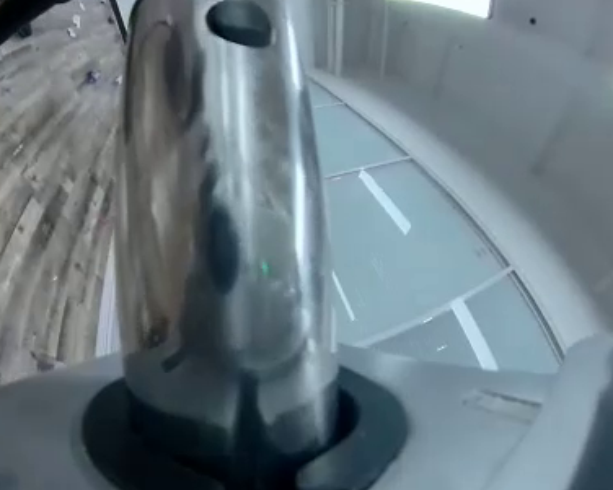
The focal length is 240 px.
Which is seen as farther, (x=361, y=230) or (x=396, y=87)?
(x=396, y=87)

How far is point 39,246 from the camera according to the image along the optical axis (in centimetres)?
66.3

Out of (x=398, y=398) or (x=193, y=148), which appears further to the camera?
(x=398, y=398)

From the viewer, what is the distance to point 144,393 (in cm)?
5.8

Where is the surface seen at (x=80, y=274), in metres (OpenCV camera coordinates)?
(-1.148, 0.191, 0.943)

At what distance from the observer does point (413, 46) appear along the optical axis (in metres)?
2.555

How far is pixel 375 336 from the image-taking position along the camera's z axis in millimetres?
1239

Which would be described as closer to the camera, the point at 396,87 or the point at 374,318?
the point at 374,318

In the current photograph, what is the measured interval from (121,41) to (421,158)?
3.629 metres

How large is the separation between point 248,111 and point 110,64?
9.629 feet

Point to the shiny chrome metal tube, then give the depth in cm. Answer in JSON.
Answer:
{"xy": [214, 207], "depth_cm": 5.6}

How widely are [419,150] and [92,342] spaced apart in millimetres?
2728

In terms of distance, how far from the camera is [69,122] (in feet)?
3.022

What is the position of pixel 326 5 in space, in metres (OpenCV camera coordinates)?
(0.469, -2.938, 2.368)

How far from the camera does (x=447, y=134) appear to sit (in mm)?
2291

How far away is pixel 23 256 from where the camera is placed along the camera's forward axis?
1.843ft

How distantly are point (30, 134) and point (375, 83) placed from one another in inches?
140.77

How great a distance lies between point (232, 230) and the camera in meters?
0.057
